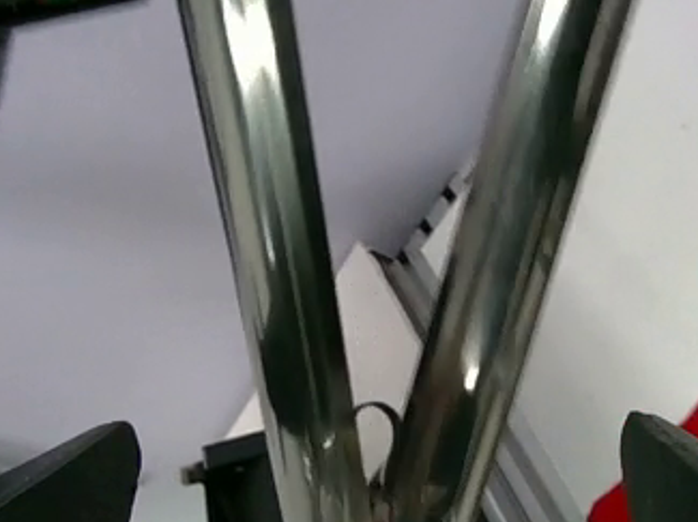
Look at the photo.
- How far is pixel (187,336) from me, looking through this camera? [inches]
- 26.0 inches
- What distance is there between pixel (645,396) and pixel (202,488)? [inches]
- 8.1 inches
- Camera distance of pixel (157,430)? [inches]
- 27.6 inches
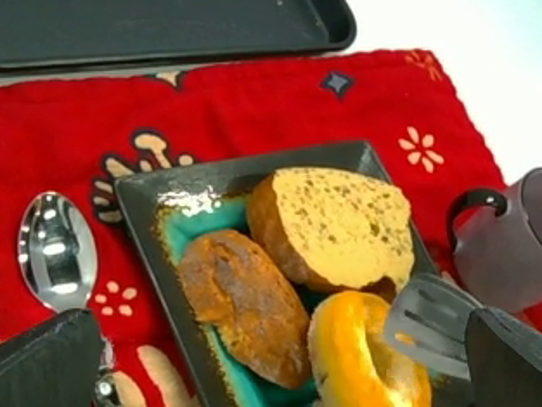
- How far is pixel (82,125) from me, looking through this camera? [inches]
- 16.6 inches
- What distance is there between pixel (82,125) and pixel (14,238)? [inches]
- 3.5 inches
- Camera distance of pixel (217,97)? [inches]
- 19.0 inches
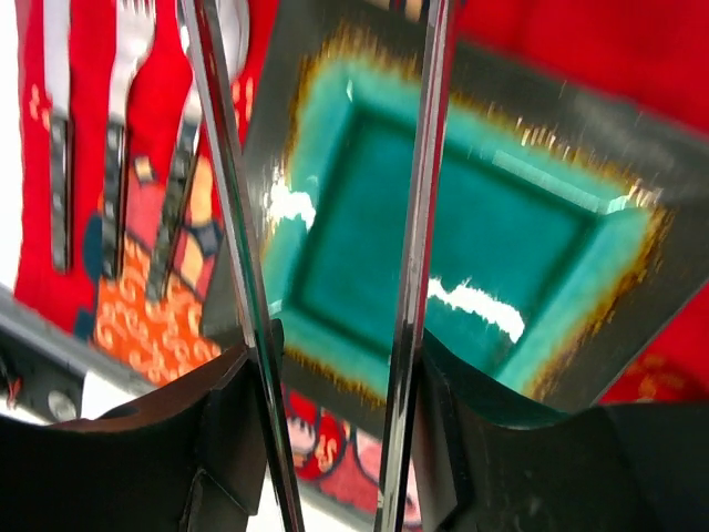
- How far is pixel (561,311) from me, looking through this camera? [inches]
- 8.0 inches
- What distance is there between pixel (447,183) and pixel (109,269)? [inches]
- 9.2 inches
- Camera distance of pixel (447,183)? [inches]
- 8.0 inches
